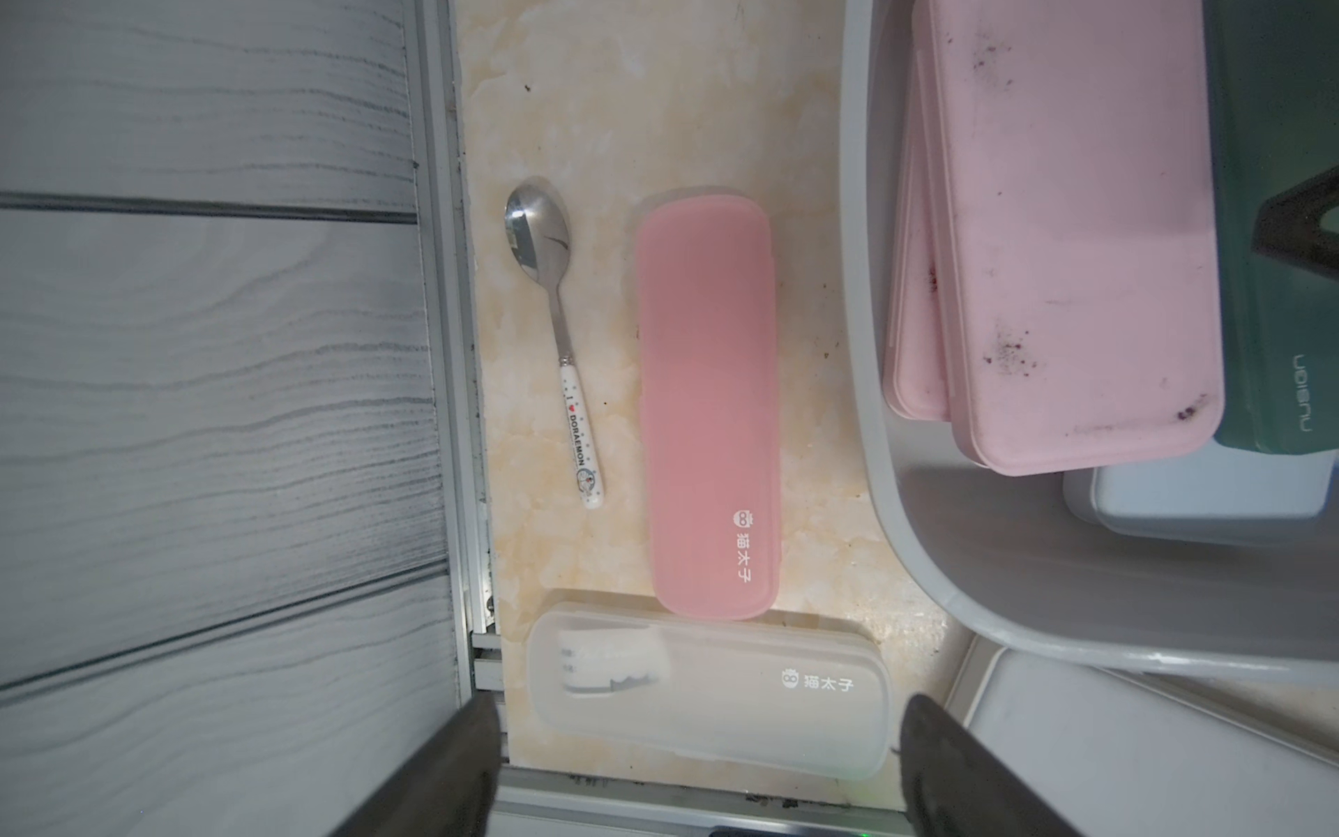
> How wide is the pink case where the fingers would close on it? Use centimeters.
7.6 cm
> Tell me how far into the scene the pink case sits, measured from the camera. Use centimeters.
25.3 cm
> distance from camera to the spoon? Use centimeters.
27.8 cm
